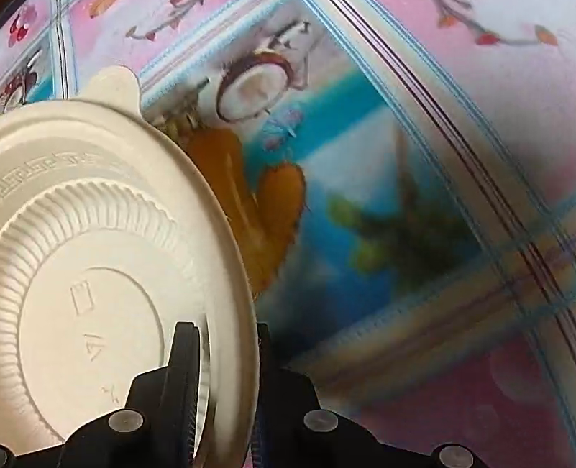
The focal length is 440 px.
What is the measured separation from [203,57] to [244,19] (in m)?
0.02

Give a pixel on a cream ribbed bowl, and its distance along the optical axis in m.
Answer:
(57, 294), 0.146 m

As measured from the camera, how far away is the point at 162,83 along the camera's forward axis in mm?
182

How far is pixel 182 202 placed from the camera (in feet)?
0.33

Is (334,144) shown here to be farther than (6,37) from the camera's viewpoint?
No

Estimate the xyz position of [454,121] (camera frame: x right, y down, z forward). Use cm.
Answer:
(5.0, -3.2, 12.1)

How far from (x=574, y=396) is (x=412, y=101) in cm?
9.5

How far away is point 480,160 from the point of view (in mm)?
115

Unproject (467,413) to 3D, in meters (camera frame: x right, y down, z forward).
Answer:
(0.046, 0.044, 0.098)

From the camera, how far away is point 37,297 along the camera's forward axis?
147mm

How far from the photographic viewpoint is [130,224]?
14.2 cm

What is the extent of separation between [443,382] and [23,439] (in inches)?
5.78

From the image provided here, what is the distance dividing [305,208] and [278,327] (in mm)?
36

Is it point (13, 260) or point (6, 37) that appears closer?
point (13, 260)

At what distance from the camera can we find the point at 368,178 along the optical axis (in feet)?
0.42

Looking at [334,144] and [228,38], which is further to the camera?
[228,38]

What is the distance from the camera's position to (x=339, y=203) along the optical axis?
13.0 centimetres

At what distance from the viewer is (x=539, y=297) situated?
3.87 inches
